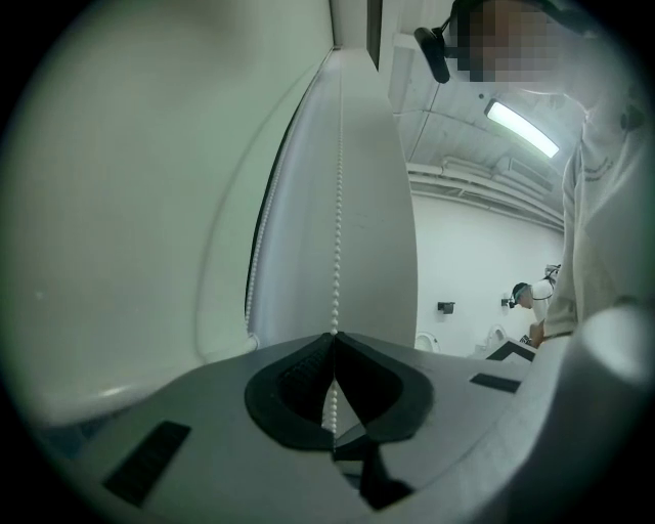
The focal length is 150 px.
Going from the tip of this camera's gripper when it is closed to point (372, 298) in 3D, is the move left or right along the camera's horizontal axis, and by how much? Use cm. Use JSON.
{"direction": "right", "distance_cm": 4.5}

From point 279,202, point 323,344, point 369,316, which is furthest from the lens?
point 279,202

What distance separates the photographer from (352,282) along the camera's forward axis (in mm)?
191

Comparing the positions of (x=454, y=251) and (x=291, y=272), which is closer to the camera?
(x=291, y=272)

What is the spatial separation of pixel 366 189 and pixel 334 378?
23.4 cm

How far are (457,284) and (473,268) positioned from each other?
335mm

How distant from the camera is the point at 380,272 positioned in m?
0.190

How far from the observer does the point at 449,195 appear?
1702mm

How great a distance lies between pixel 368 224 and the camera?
0.206 m

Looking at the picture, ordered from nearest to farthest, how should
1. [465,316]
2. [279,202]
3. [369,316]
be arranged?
1. [369,316]
2. [279,202]
3. [465,316]

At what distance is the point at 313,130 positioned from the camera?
0.271 metres

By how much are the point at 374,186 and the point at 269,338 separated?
10.52 inches

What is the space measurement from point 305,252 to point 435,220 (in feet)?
7.020

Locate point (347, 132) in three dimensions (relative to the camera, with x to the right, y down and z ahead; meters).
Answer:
(0.037, -0.255, 0.255)

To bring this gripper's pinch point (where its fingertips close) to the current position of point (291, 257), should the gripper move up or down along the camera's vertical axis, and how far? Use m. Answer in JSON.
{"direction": "up", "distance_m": 0.057}

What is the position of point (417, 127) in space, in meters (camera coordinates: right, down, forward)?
(0.956, -1.447, 1.231)

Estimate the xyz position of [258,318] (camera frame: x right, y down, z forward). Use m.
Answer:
(-0.097, 0.081, 0.195)

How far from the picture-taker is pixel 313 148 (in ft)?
0.841

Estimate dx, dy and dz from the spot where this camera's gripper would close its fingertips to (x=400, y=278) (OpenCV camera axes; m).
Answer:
(0.083, -0.030, 0.075)

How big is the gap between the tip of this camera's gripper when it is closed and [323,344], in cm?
2.3

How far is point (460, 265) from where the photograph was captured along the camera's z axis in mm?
1577

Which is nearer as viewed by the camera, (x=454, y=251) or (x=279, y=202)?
(x=279, y=202)

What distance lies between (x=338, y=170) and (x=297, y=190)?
2.97 inches

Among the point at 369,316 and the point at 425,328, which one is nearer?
the point at 369,316

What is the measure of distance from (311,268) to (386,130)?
12.17 inches

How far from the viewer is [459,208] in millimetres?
1736

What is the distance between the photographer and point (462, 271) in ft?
5.105
